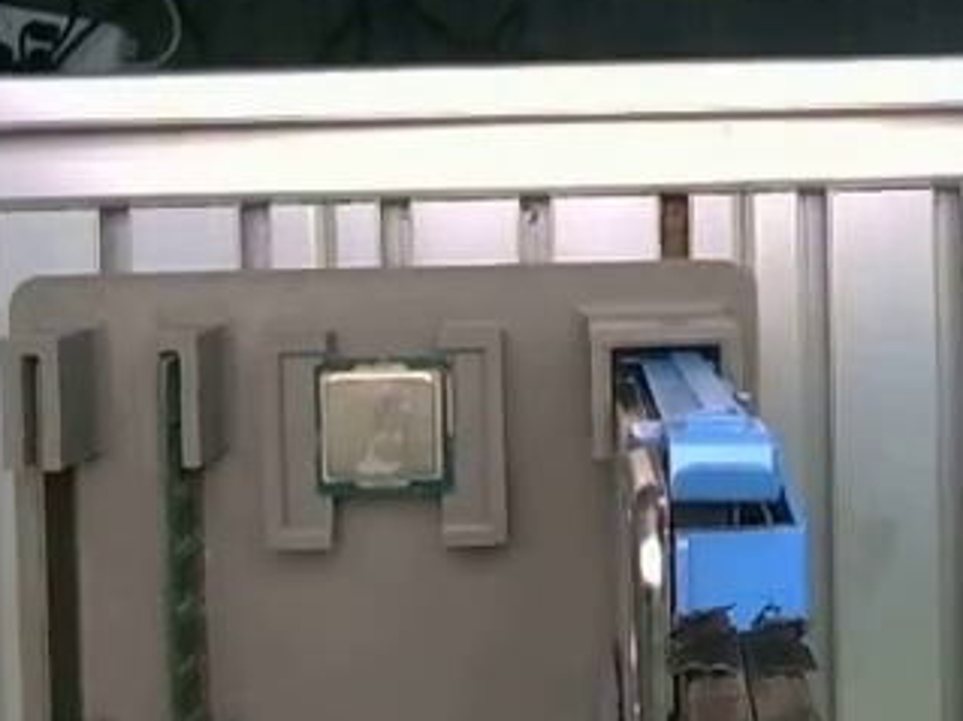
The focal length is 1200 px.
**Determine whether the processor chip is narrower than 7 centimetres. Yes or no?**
yes

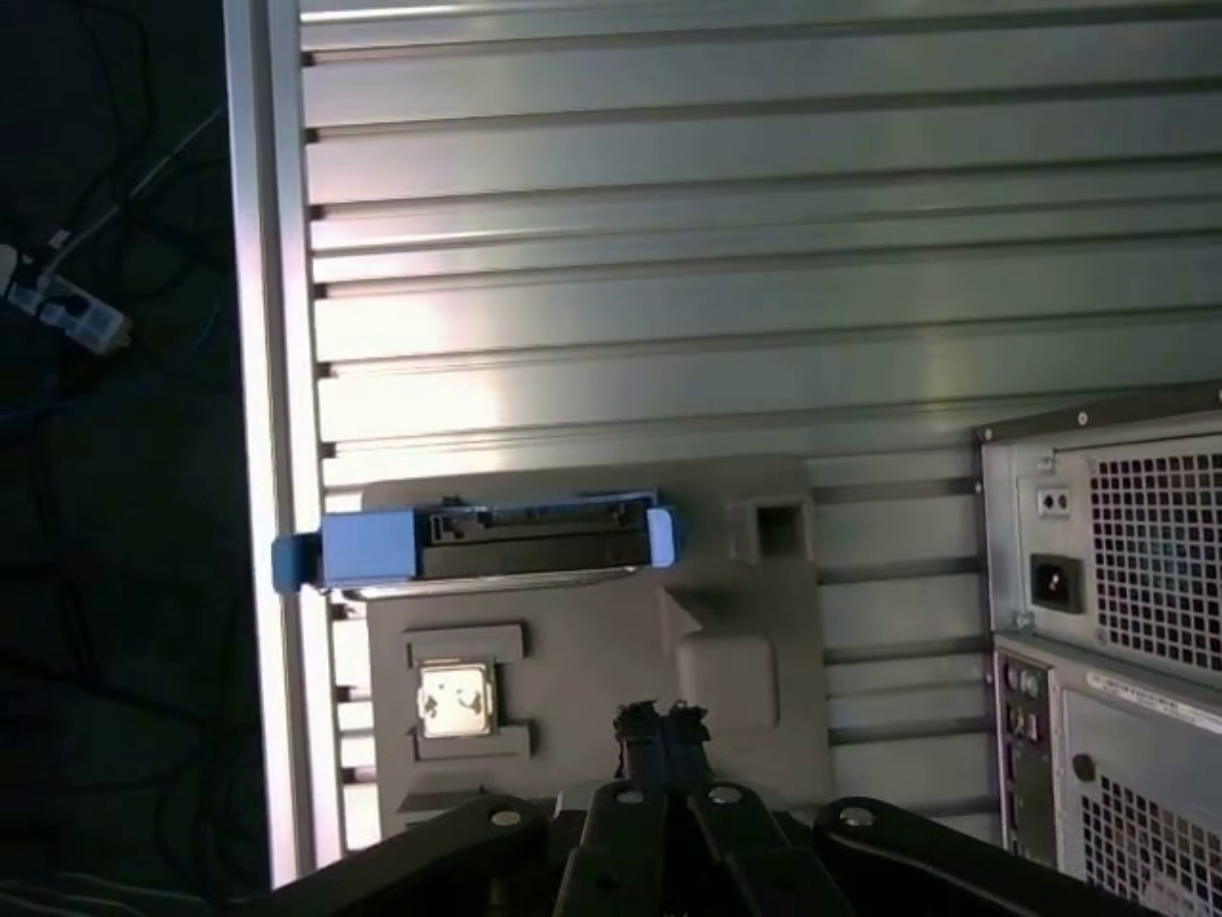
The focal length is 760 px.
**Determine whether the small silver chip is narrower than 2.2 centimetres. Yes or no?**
no

